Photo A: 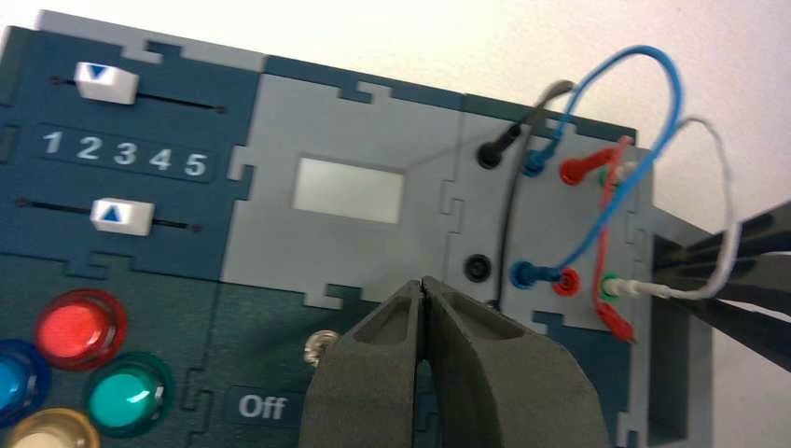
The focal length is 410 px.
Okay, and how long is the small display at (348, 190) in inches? I'd guess 1.9 inches.
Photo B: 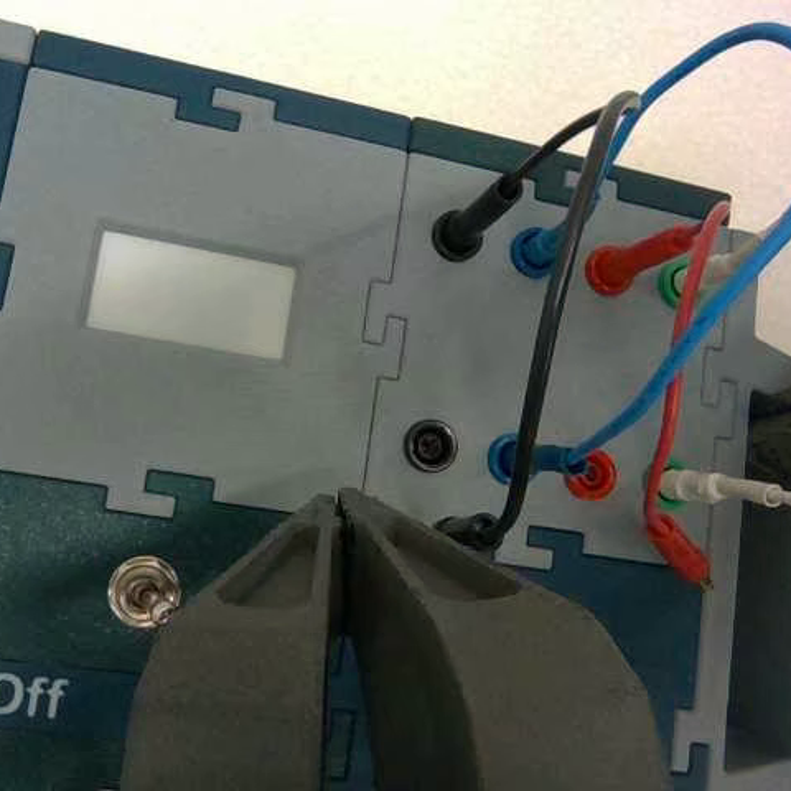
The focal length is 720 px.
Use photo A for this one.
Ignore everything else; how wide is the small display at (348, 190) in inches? 0.9 inches, roughly.
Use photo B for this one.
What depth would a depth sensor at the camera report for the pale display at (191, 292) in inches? I'd estimate 6.8 inches.
